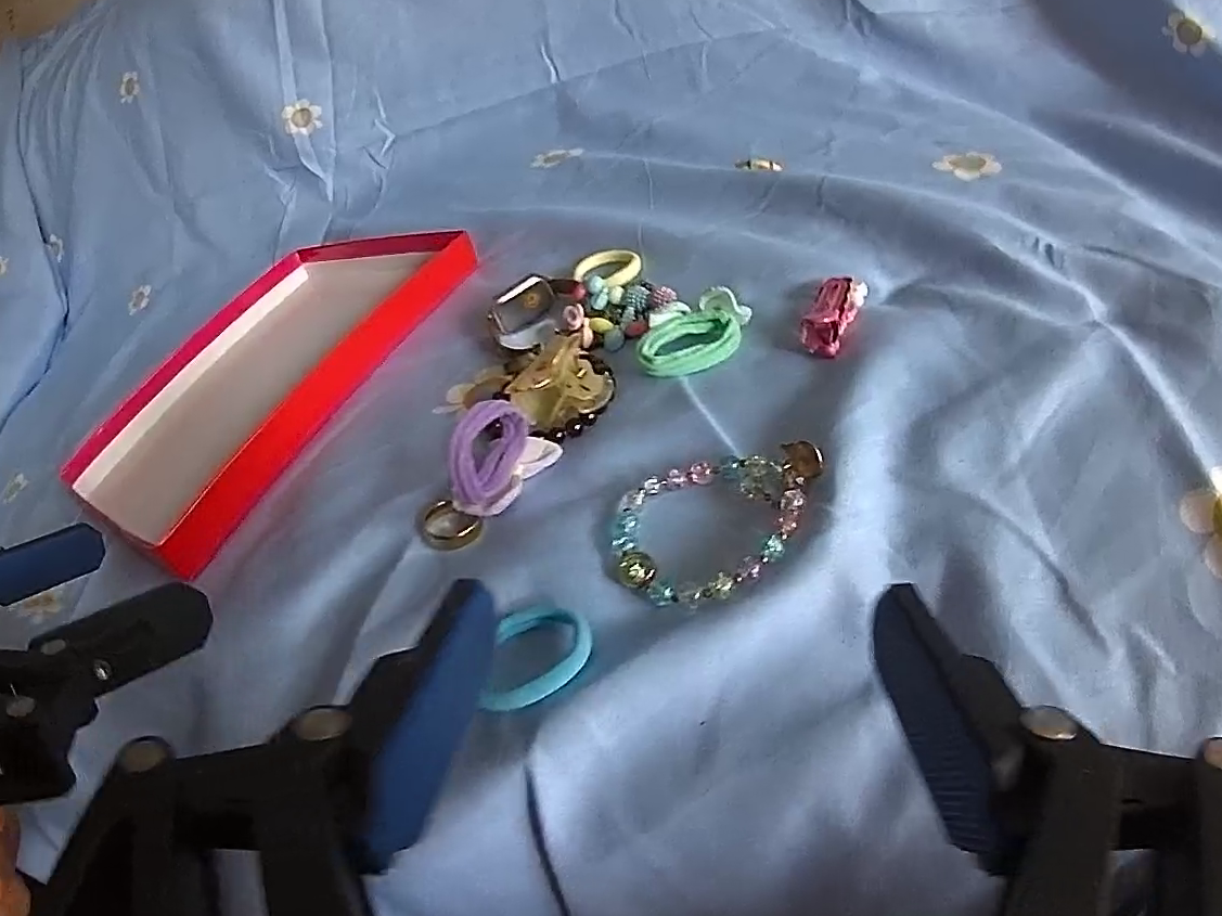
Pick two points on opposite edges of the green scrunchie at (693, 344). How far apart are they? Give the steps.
True size ≈ 4.7 cm
Edge pixels: (637, 362), (741, 327)
Size in the image = √((741 - 637)² + (362 - 327)²) = 110 px
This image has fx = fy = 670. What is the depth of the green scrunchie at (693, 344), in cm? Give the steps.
Distance = focal length · true size / size in the image = 670 · 4.7 / 110 = 28.6 cm
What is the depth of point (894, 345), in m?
0.256
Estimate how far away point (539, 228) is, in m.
0.424
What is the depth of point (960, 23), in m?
0.490
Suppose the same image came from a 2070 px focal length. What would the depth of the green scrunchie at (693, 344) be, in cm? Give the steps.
Distance = focal length · true size / size in the image = 2070 · 4.7 / 110 = 88.4 cm
